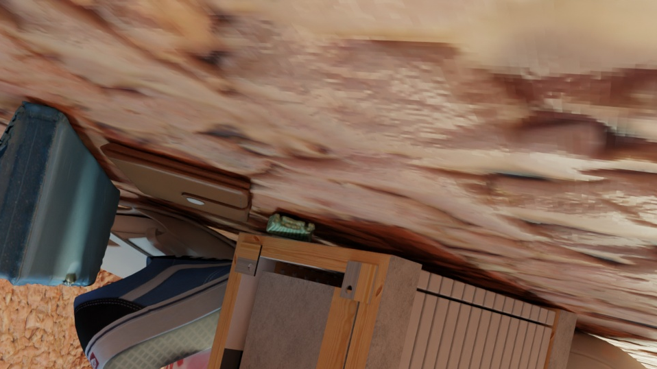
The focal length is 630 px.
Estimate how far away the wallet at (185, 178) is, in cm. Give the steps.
Edges: (102, 151), (251, 195)
Physical size ≈ 10.0 cm
Size in the image = √((251 − 102)² + (195 − 151)²) = 155 px
Depth = focal length × physical size / size in the image = 630 × 10.0 / 155 = 40.6 cm
